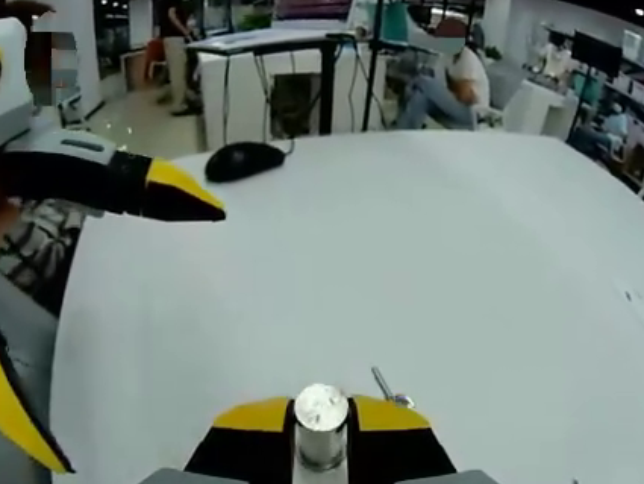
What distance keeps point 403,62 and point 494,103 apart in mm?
964

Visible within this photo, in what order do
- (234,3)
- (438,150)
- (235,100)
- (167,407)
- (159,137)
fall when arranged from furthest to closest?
(234,3), (159,137), (235,100), (438,150), (167,407)

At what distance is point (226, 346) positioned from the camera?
211mm

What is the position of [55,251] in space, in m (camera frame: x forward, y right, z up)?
(0.496, -0.552, -0.012)

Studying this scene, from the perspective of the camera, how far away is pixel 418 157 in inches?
19.43

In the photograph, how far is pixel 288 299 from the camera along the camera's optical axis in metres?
0.25

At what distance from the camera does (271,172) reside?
1.370 feet

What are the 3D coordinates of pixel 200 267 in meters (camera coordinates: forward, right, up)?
(0.271, -0.108, -0.022)

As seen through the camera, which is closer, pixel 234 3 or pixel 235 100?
pixel 235 100

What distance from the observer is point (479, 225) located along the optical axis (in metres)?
0.35

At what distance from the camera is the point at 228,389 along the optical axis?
186 mm

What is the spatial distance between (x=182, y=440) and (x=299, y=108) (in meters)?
2.58

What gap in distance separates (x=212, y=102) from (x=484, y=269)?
206.7 cm

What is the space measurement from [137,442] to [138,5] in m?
5.87

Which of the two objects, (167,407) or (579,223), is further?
(579,223)

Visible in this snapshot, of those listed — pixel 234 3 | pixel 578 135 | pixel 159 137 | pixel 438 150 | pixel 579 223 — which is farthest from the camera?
pixel 234 3

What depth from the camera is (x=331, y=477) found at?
145 mm

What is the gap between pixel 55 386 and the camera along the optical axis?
15.9 cm

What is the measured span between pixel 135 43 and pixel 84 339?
5.67 m

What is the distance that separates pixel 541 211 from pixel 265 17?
10.330 feet

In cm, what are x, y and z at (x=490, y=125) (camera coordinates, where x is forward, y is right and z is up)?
(191.8, 117.3, 82.3)

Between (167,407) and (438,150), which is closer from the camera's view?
(167,407)

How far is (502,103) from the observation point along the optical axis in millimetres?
1868
